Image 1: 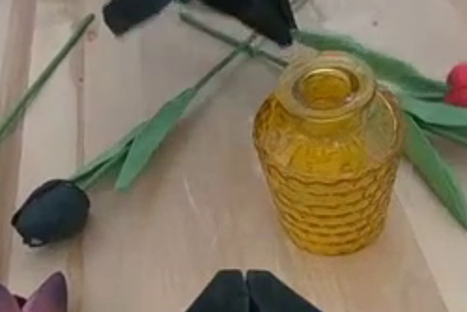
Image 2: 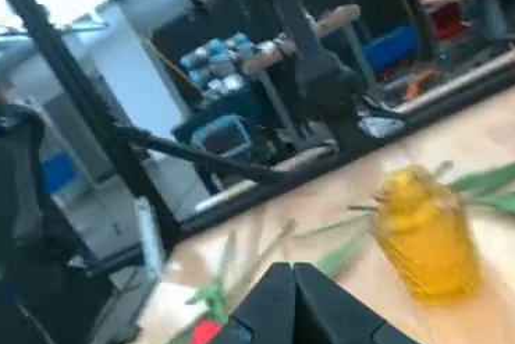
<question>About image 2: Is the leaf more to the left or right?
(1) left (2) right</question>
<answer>2</answer>
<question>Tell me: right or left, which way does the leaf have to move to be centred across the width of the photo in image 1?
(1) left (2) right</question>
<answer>2</answer>
